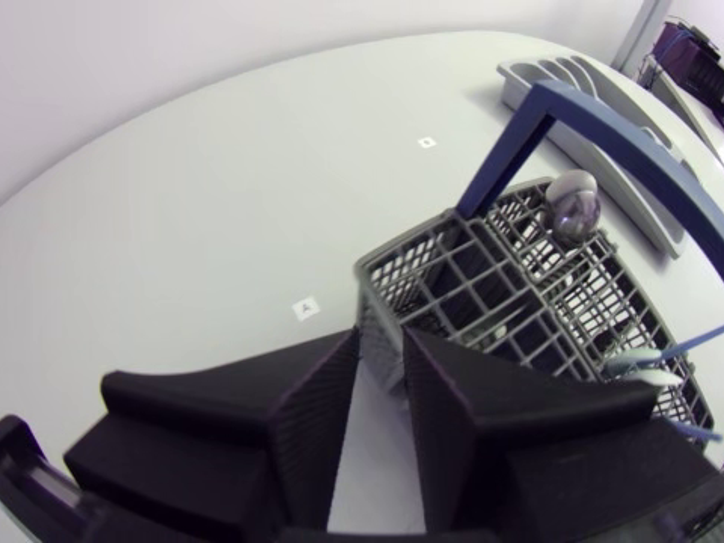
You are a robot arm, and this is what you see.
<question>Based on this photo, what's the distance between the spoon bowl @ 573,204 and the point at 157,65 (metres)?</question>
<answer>0.502 m</answer>
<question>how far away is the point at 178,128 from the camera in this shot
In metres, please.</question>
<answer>0.364 m</answer>
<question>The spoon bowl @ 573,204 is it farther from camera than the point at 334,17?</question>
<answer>No</answer>
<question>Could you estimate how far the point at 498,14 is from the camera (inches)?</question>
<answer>22.4 in</answer>
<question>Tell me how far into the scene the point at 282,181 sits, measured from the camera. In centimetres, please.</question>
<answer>33.0 cm</answer>
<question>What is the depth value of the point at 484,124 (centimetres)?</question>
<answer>39.8 cm</answer>
